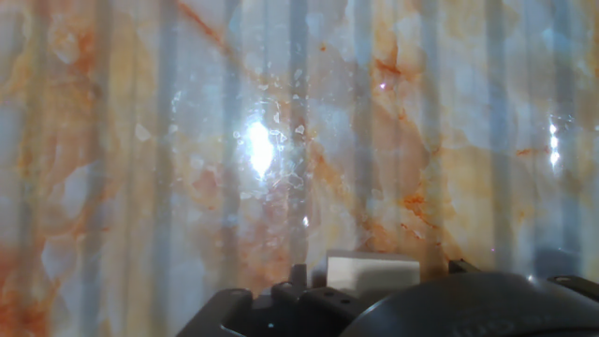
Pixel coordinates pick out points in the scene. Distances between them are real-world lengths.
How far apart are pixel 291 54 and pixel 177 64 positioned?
7.9cm

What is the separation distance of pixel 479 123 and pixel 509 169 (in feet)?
0.121

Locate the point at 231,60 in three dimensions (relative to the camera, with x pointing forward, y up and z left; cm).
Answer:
(29.4, 7.6, 5.1)

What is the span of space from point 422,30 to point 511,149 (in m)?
0.101

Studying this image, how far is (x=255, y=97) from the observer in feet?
0.956

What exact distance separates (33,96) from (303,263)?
0.715 ft

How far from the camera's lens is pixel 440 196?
0.932 feet

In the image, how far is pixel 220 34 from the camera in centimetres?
29.5

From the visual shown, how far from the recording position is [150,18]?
29.7 centimetres

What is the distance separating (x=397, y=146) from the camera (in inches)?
11.30

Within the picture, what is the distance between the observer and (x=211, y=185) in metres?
0.286

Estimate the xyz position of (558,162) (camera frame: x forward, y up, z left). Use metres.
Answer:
(0.285, 0.005, -0.170)

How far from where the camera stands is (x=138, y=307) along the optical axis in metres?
0.279

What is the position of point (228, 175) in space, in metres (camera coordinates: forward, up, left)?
(0.287, -0.004, 0.052)

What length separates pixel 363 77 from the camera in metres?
0.292

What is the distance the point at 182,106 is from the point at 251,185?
0.073 m

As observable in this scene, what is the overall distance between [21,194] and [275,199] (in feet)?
0.561

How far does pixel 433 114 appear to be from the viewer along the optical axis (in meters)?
0.289
